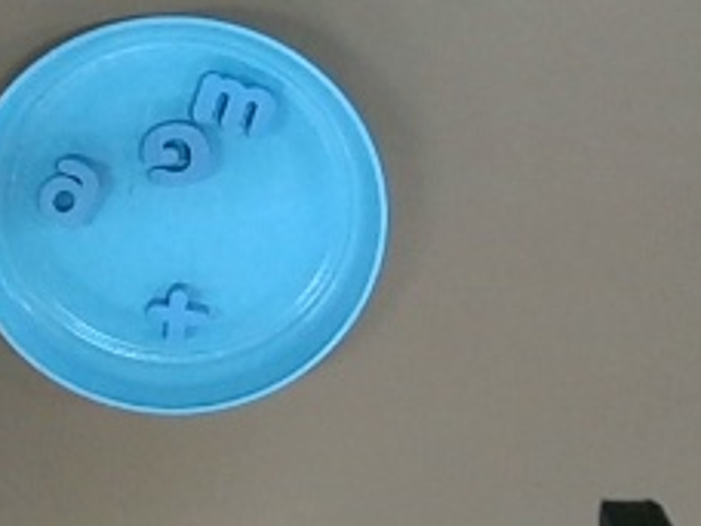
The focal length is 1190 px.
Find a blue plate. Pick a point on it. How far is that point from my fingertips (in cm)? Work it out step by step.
Where the fingertips would meet: pixel (248, 524), depth ≈ 16.4 cm
Blue plate: pixel (173, 201), depth ≈ 57.2 cm
Ahead = object depth - fingertip depth = 57.2 - 16.4 = 40.8 cm
Right of the fingertips ≈ -6.2 cm
Down from the fingertips ≈ -0.7 cm
Straight-line distance = sqrt(ahead^2 + right^2 + down^2) = sqrt(40.8^2 + (-6.2)^2 + (-0.7)^2) = 41.3 cm
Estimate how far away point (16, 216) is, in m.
0.562
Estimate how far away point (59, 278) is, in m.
0.574
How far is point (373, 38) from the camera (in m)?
0.564
